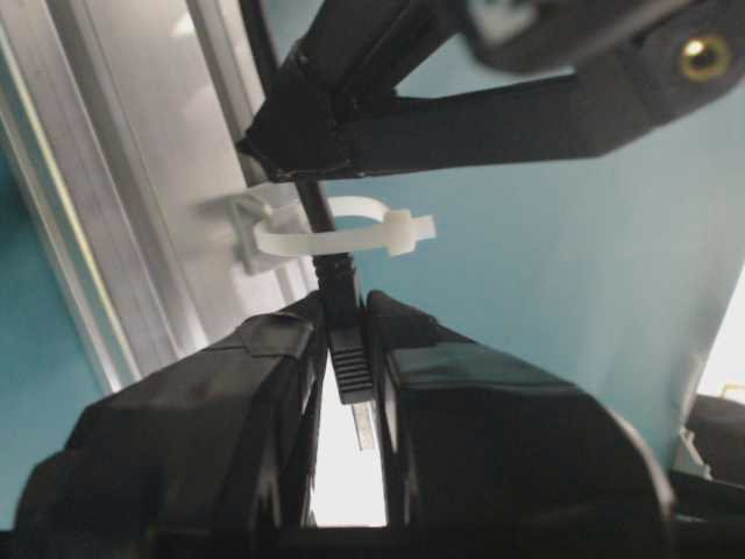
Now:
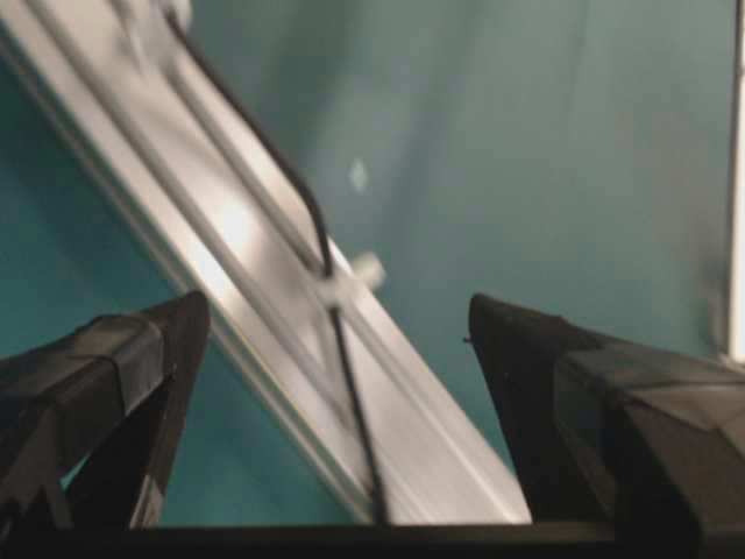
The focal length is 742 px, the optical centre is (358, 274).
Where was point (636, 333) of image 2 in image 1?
[614, 382]
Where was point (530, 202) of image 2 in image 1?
[564, 172]
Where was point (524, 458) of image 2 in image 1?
on the gripper
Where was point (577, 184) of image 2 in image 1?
[622, 169]
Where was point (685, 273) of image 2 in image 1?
[685, 320]
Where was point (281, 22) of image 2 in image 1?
out of view
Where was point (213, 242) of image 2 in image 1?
[95, 72]
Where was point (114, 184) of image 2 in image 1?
out of view
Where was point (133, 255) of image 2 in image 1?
out of view
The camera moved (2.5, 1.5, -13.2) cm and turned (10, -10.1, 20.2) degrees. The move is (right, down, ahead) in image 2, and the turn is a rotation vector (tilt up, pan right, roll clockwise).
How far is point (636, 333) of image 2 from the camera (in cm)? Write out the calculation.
Same point in image 1: (614, 382)
Lens distortion: small
With the camera's turn undone = (614, 382) rotated by (-10, 10.1, -20.2) degrees = (830, 399)
Shift in x = 830 − 636 = 194 px
Pixels from centre = 830 − 358 = 472 px
Depth = (focal length × move right − pixels from centre × move ahead) ÷ shift = (742 × 2.5 − 472 × (-13.2)) ÷ 194 = (1855 − (-6230.4)) ÷ 194 = 8085.4 ÷ 194 = 41.7 cm
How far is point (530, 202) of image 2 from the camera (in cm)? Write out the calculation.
Same point in image 1: (564, 172)
Lens distortion: small
With the camera's turn undone = (564, 172) rotated by (-10, 10.1, -20.2) degrees = (678, 206)
Shift in x = 678 − 530 = 148 px
Pixels from centre = 678 − 358 = 320 px
Depth = (focal length × move right − pixels from centre × move ahead) ÷ shift = (742 × 2.5 − 320 × (-13.2)) ÷ 148 = (1855 − (-4224)) ÷ 148 = 6079 ÷ 148 = 41.1 cm
